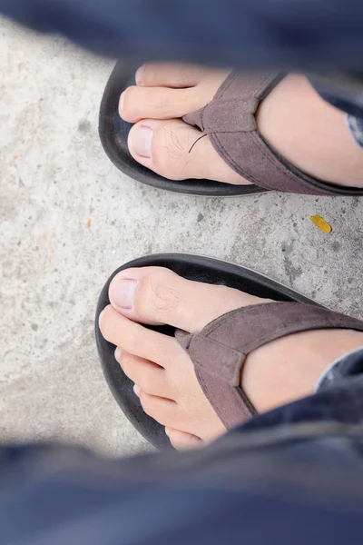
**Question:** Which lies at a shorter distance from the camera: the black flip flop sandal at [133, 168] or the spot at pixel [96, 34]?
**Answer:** spot at pixel [96, 34]

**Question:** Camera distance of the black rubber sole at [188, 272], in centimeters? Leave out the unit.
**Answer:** 39.0

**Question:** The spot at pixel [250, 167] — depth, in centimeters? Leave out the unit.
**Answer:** 34.8

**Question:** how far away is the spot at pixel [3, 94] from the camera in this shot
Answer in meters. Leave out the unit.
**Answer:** 0.392

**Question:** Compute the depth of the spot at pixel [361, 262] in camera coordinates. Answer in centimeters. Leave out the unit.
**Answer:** 39.7

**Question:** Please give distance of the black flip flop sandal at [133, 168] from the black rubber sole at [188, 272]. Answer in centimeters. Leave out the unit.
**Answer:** 6.0

